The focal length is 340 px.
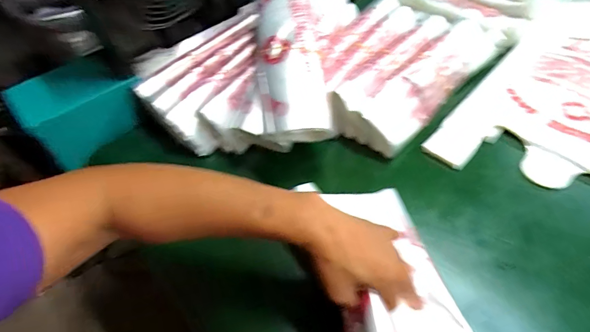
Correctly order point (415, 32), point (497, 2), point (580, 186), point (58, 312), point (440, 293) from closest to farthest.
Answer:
point (440, 293)
point (580, 186)
point (415, 32)
point (497, 2)
point (58, 312)

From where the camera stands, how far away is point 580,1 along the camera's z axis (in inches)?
23.89

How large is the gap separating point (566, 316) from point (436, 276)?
132mm

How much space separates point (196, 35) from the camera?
0.61m

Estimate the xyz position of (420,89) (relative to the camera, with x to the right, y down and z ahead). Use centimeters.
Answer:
(20.0, -12.2, 51.6)

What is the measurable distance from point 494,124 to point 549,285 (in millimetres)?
239

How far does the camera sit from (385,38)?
576 mm

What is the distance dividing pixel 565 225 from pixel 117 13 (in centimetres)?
68.9

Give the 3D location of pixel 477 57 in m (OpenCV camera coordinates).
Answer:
(0.321, -0.190, 0.561)

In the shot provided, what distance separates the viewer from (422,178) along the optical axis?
47.8 centimetres

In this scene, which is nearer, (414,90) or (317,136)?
(317,136)

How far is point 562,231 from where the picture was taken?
0.40 m

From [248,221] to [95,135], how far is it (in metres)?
0.46

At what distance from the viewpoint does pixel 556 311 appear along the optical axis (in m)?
0.34

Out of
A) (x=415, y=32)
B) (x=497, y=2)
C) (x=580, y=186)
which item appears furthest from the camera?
(x=497, y=2)

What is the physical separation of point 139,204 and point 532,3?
0.79 meters

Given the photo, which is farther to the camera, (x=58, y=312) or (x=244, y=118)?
(x=58, y=312)

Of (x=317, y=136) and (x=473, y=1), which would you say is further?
(x=473, y=1)

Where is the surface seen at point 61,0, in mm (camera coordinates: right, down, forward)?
(-923, -662, 1401)

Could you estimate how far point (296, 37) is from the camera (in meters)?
0.49

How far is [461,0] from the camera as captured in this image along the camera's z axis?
26.19 inches

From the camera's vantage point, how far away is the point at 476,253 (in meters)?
0.40

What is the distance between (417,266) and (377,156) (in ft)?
0.61
